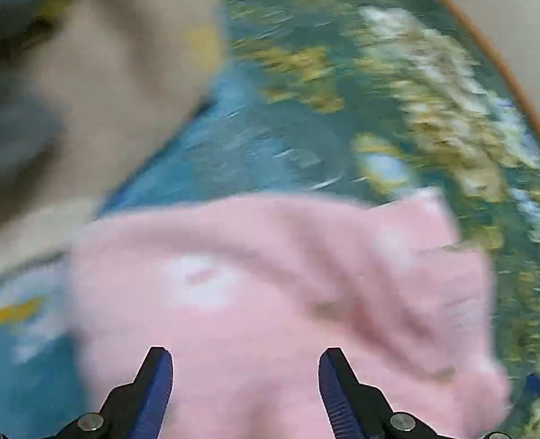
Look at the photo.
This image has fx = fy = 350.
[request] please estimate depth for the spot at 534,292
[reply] 45.3 centimetres.
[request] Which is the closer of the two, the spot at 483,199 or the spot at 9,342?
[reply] The spot at 9,342.
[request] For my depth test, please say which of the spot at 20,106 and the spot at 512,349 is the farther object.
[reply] The spot at 512,349.
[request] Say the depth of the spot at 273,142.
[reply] 33.9 centimetres.
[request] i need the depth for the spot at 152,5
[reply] 21.8 centimetres.
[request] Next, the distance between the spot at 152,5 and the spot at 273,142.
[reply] 17.4 centimetres.
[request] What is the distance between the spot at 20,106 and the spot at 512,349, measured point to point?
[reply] 59.9 centimetres.
